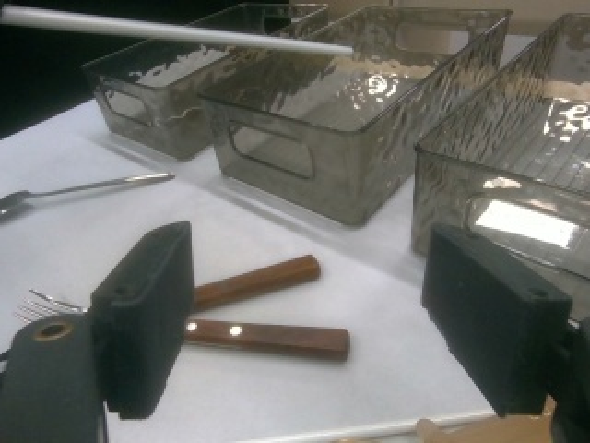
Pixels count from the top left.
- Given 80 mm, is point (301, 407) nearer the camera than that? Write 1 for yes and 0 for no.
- 0
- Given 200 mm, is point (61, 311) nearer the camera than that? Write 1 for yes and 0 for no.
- 0
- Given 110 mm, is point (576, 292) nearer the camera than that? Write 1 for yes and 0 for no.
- 0
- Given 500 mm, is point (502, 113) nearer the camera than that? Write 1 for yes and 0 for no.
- 1
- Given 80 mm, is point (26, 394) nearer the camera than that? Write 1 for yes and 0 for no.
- 1
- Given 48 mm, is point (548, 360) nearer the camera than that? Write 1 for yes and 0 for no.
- 0
